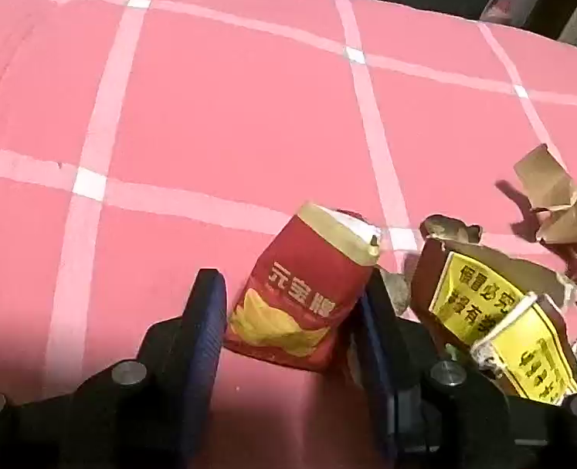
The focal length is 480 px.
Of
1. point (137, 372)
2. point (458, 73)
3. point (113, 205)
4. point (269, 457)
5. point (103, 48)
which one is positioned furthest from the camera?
point (458, 73)

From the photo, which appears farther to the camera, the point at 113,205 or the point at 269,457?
the point at 113,205

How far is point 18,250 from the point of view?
0.370 ft

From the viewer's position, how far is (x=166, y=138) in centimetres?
15.2

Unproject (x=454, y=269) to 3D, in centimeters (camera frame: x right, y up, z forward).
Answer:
(4.9, -1.1, 13.5)

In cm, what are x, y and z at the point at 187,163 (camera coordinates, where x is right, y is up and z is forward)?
(-3.3, 2.3, 15.1)

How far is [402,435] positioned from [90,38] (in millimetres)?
172

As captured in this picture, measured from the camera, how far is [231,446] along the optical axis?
4.35 inches

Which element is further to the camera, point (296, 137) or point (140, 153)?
point (296, 137)

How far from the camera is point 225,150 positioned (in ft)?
0.522

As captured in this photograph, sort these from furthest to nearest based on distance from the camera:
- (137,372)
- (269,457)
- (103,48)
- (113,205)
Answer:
(103,48), (113,205), (269,457), (137,372)

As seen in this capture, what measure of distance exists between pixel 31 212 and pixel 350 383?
101mm

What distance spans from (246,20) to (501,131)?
0.453 ft

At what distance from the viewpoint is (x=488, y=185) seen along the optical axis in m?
0.194

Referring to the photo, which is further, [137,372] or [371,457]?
[371,457]

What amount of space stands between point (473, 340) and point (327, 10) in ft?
0.620

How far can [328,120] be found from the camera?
0.187 meters

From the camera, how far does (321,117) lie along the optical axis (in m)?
0.187

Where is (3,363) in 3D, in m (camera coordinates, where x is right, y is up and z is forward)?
(-0.068, -0.034, 0.097)

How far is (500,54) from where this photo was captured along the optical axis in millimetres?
263

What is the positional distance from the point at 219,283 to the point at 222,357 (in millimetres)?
21

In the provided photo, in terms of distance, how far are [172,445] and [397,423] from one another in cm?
3.7

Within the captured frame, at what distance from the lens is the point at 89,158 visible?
13.7 centimetres
